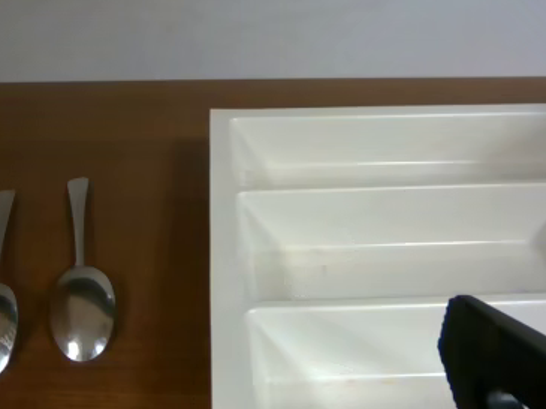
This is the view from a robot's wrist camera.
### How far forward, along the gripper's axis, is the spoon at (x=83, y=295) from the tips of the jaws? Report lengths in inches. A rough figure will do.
6 in or so.

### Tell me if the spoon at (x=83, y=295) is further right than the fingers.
nope

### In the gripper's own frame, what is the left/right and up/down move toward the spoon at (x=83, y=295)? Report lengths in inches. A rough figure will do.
Move 3 in left and 6 in down.

